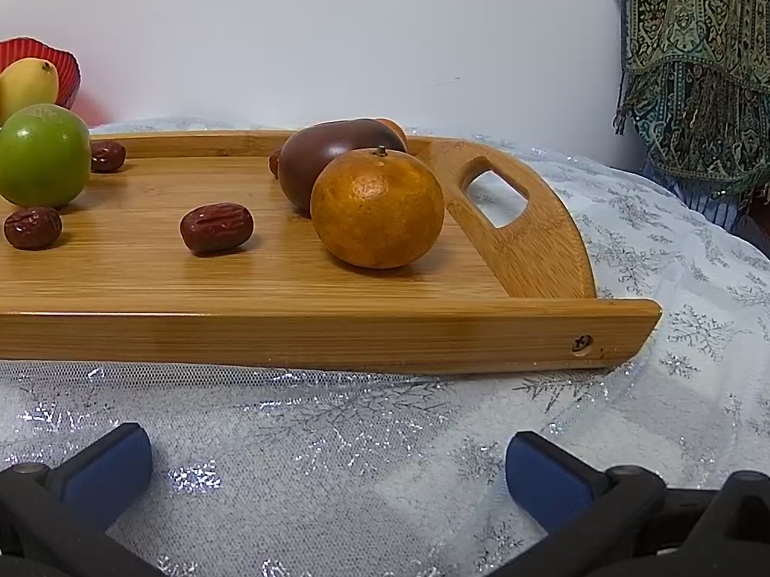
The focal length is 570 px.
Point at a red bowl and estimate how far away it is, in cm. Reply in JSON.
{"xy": [68, 74], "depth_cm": 57.9}
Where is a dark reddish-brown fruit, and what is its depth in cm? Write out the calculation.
Pixel: (312, 146)
Endpoints: (282, 187), (381, 122)
Span in the image = √((381 − 282)² + (187 − 122)²) = 118 px
Actual span ≈ 5.9 cm
Distance from the camera = focal length × actual span / span in the image = 570 × 5.9 / 118 = 28.5 cm
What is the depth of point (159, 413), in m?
0.163
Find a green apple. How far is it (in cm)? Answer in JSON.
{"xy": [42, 150], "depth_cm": 25.4}
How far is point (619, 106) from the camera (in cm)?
65.0
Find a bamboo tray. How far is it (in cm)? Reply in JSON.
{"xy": [270, 307], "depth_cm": 16.8}
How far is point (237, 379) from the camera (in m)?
0.175
